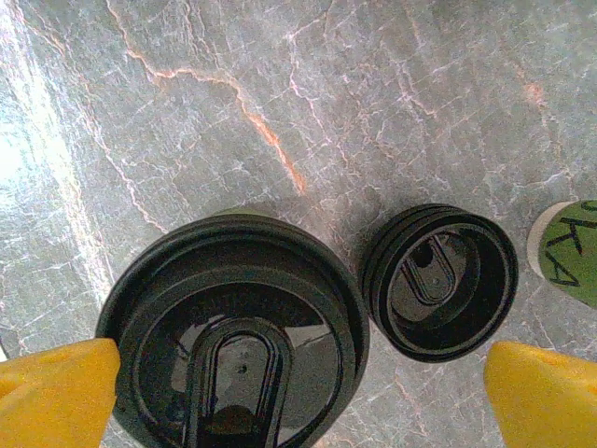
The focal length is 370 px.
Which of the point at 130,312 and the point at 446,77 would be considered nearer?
the point at 130,312

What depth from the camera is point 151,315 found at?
0.328 ft

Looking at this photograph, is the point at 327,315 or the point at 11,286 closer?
the point at 327,315

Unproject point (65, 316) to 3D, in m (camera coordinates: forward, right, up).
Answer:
(0.213, -0.139, -0.056)

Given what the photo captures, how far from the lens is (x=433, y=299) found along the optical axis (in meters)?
0.22

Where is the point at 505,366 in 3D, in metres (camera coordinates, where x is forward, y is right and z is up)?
(0.085, 0.048, -0.034)

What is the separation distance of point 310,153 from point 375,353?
0.480 feet

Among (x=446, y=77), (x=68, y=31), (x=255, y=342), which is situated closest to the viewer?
(x=255, y=342)

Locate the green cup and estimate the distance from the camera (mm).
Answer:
(567, 254), 225 mm

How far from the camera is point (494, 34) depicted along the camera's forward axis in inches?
8.99

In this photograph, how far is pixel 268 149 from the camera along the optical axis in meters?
0.22

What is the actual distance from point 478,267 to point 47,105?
262 millimetres

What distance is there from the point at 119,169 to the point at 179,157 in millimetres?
33

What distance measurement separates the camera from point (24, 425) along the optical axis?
0.06m

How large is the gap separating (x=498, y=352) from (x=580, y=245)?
0.18 metres

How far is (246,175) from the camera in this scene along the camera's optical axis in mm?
217

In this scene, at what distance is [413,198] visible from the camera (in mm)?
239

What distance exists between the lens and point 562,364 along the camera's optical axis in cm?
7.6
